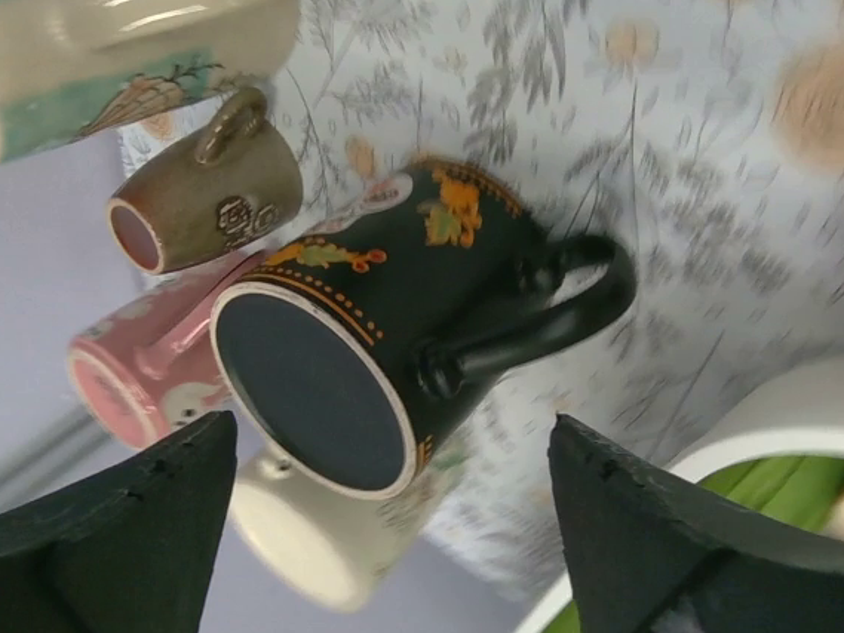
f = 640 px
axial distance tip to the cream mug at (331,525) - 2.2 inches
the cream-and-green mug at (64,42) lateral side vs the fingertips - Left
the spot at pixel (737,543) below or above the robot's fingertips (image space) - Below
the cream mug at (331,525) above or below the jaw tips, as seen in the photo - Below
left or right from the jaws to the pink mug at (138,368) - Left
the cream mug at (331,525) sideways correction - 1.3 inches to the left
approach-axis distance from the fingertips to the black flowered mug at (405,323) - 2.4 inches
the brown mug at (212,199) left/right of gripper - Left
